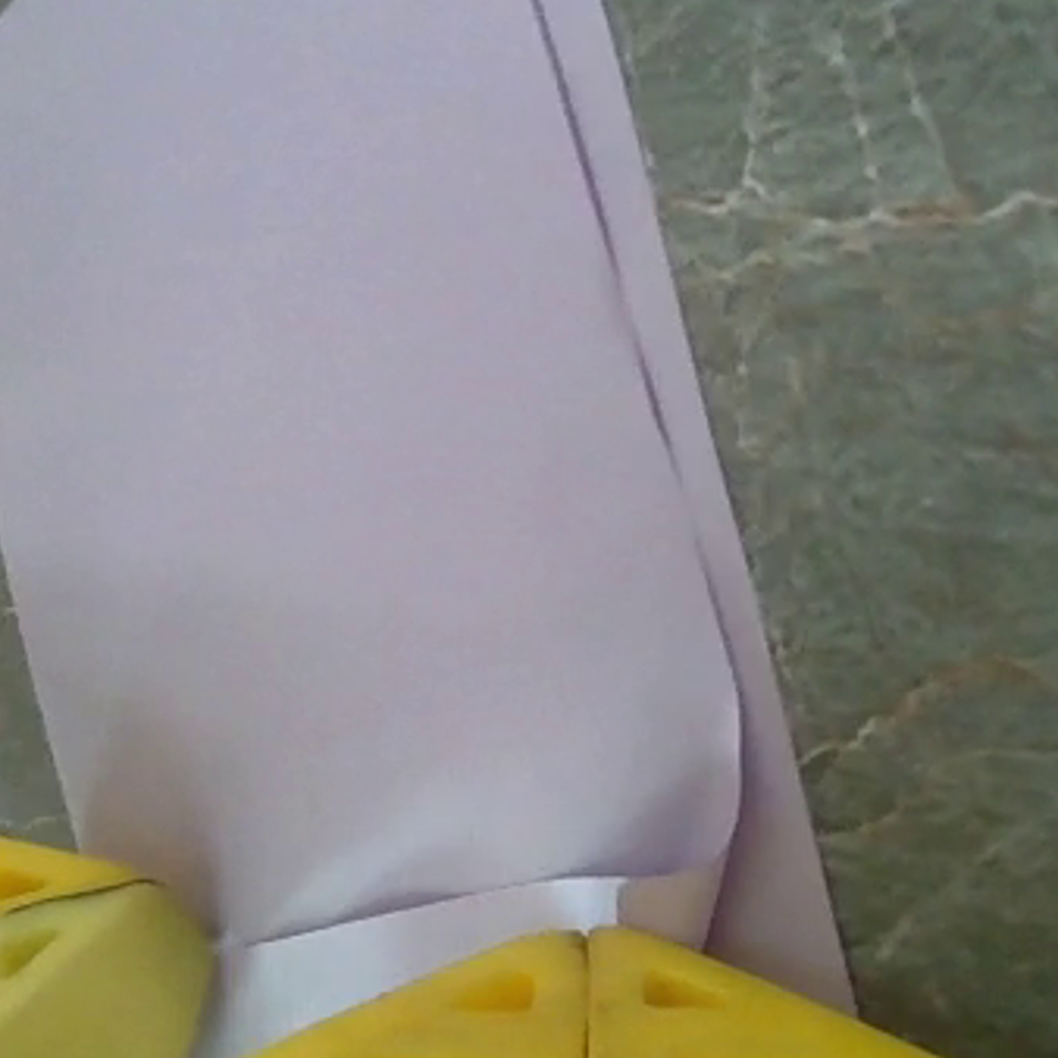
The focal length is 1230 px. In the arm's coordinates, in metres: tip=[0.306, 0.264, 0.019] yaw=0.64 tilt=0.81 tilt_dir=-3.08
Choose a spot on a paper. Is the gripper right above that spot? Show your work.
Paper: pixel (389, 627)
Spot straight below the gripper: (617, 983)
Gap right in the picture ≈ -0.025 m
Gap up in the picture ≈ 0.026 m
Picture right, in the arm's axes = (cos(yaw), sin(yaw)) = (cos(0.64), sin(0.64)) = (0.802, 0.597)
Picture up, in the arm's axes = (-sin(yaw), cos(yaw)) = (-0.597, 0.802)
Move = gap right × picture right + gap up × picture up = -0.025 × (0.802, 0.597) + 0.026 × (-0.597, 0.802) = (-0.036, 0.006) m
Goal = tip + move = (0.306, 0.264) + (-0.036, 0.006) = (0.270, 0.270) m
Length of the move = √((-0.036)² + 0.006²) = 0.036 m
Lined up (within 0.02 m)? 0.036 ≥ 0.02, so no
